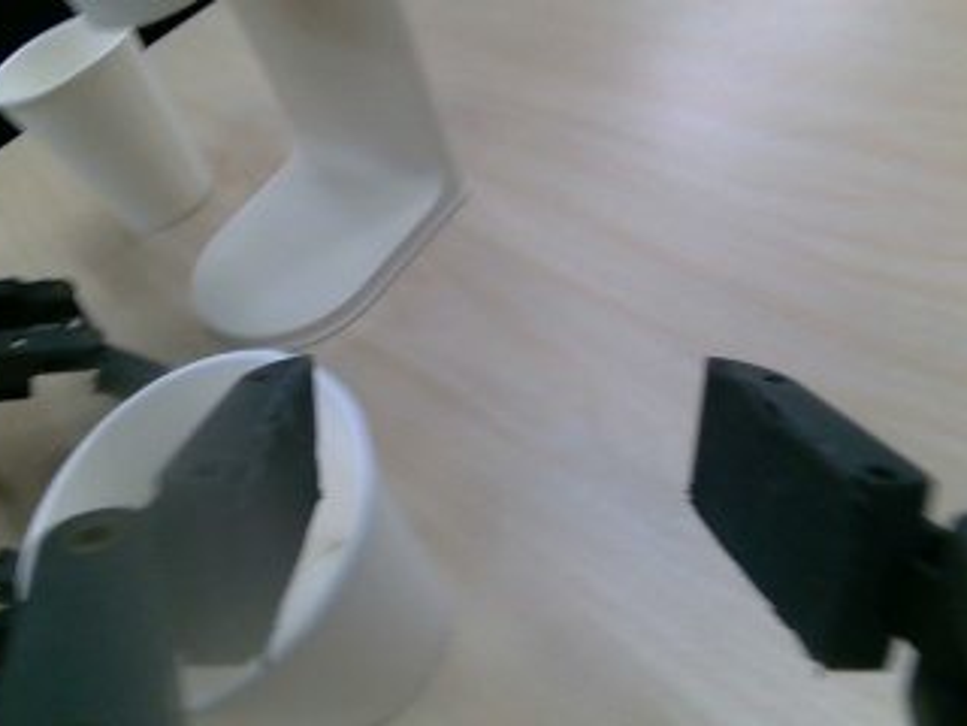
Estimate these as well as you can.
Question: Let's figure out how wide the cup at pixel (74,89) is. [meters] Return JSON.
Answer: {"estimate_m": 0.064}

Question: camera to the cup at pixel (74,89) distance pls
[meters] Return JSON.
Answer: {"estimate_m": 0.292}

